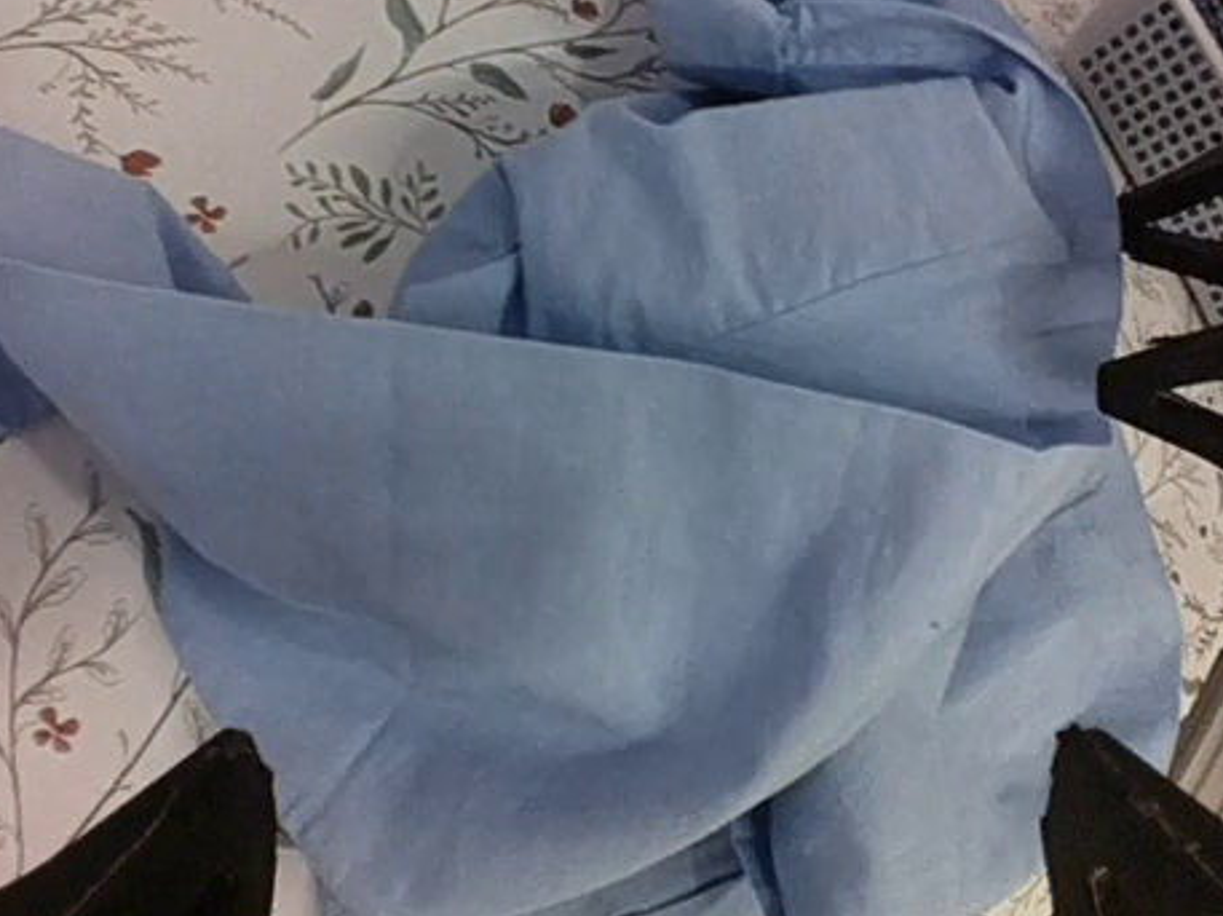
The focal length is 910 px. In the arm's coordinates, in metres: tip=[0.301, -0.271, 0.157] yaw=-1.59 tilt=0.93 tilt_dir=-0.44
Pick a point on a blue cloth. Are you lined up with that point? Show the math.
Blue cloth: at (656, 595)
Spot straight below the gripper: (397, 722)
Offset right in the image ≈ 0.037 m
Offset up in the image ≈ 0.030 m
Image right, in the arm's axes = (cos(yaw), sin(yaw)) = (cos(-1.59), sin(-1.59)) = (-0.019, -1.000)
Image up, in the arm's axes = (-sin(yaw), cos(yaw)) = (1.000, -0.019)
Move = offset right × image right + offset up × image up = 0.037 × (-0.019, -1.000) + 0.030 × (1.000, -0.019) = (0.029, -0.038) m
New position = tip + move = (0.301, -0.271) + (0.029, -0.038) = (0.330, -0.309) m
Distance to move = √(0.029² + (-0.038)²) = 0.048 m
Lined up (within 0.02 m)? 0.048 ≥ 0.02, so no
